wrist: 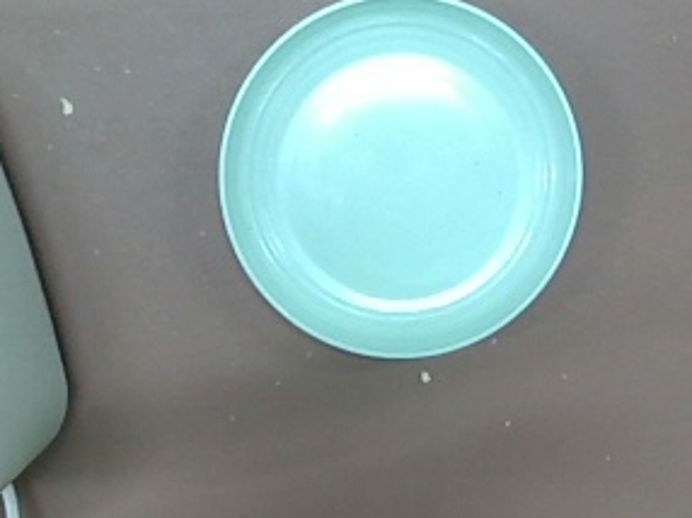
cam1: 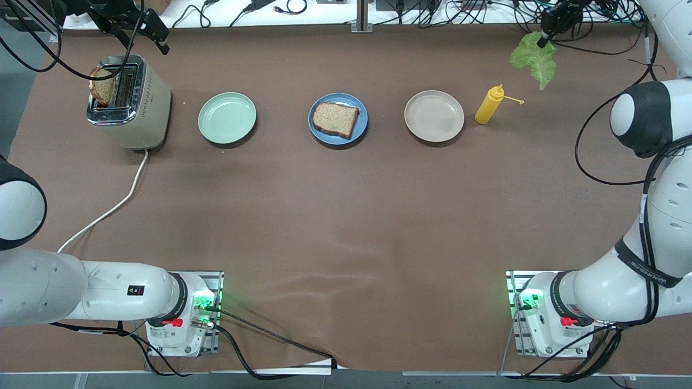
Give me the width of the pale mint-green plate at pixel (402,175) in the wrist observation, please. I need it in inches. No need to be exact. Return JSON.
{"result_in": 8}
